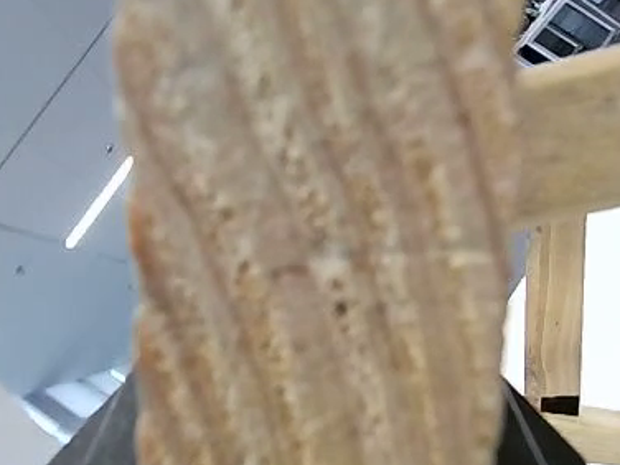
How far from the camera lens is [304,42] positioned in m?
0.053

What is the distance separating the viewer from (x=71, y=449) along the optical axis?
66mm

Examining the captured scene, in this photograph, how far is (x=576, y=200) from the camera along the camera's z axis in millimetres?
68

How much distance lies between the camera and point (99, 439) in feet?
0.218

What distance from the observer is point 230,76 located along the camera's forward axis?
54 millimetres

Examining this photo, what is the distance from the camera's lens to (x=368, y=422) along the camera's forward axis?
56 mm
